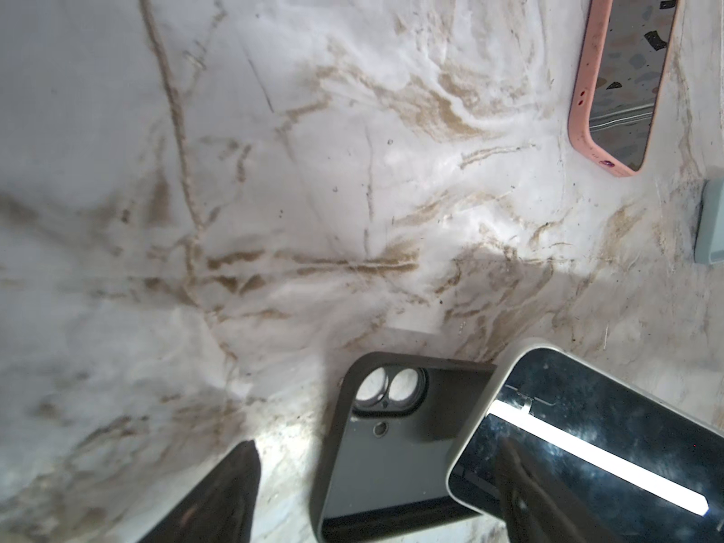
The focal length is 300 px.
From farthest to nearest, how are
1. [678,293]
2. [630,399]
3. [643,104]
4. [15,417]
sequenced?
[678,293] → [643,104] → [630,399] → [15,417]

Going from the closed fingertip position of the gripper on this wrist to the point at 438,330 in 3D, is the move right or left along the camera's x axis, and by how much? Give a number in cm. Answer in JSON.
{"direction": "right", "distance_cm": 3.1}

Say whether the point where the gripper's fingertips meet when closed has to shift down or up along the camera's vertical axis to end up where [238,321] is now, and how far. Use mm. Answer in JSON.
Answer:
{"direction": "up", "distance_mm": 39}

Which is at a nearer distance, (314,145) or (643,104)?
(314,145)

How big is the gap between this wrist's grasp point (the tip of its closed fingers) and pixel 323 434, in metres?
0.03

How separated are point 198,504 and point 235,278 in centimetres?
5.6

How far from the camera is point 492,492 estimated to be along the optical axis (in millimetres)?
113

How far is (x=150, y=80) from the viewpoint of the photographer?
87 millimetres

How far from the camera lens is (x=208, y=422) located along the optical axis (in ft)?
0.33

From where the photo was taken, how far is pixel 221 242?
0.10 m

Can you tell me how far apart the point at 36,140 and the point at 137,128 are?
2.0 centimetres

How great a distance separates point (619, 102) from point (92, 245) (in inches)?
9.78

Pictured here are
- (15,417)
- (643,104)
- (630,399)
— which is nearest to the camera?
(15,417)

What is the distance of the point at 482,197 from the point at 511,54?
0.06 meters

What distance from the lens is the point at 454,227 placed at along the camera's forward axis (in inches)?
5.42

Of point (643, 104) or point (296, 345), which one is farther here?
point (643, 104)

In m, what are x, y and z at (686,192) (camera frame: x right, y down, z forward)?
(0.276, -0.062, 0.248)

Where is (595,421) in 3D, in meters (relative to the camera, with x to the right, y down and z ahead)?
(0.094, 0.056, 0.115)

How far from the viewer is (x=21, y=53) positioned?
7.6 centimetres

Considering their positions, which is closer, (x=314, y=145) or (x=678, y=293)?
(x=314, y=145)

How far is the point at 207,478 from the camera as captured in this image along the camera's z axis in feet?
0.25

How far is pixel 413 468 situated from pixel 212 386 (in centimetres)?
9.7

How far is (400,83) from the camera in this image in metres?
0.12

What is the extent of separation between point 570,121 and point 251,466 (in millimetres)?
212

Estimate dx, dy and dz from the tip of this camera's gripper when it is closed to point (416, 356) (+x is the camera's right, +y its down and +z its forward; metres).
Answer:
(0.020, -0.019, 0.041)

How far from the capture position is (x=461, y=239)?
0.460ft

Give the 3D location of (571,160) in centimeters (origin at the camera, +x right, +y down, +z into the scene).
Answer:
(12.1, -5.9, 17.2)
